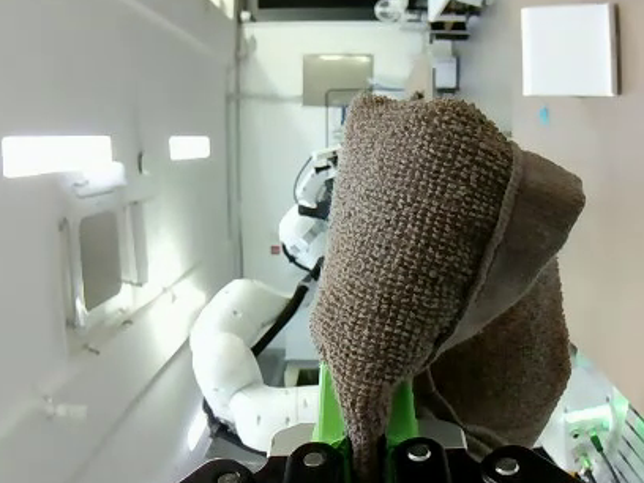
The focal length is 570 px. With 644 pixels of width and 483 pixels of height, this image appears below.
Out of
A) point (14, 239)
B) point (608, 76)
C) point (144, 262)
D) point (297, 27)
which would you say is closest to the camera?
point (608, 76)

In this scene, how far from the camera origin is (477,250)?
119 mm

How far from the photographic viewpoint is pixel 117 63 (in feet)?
10.29

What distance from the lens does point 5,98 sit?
82.24 inches

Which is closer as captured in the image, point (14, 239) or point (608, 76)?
point (608, 76)

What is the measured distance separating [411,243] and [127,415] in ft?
11.35

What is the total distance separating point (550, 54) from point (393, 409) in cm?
60.4

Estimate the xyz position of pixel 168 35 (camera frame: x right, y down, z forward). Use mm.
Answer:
(-1126, -1481, 3903)

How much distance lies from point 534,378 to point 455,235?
0.07m

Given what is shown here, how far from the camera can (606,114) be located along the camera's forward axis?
2.009 feet

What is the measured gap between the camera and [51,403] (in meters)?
2.40

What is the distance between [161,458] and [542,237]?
3.99m

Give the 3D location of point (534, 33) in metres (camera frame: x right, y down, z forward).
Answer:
(0.252, -0.246, 0.625)

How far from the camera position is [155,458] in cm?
355.1

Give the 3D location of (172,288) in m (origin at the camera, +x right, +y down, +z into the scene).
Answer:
(-1.071, 0.338, 4.050)

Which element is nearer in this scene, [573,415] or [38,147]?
[573,415]

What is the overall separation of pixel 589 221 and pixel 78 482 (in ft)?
9.00

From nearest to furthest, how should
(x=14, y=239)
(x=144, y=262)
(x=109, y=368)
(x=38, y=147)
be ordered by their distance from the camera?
1. (x=14, y=239)
2. (x=38, y=147)
3. (x=109, y=368)
4. (x=144, y=262)

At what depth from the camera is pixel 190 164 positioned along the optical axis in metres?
4.45

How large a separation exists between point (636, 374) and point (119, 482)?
3137 mm

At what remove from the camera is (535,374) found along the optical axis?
163 millimetres

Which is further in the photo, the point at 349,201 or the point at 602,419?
the point at 602,419

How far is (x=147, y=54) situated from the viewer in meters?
3.56
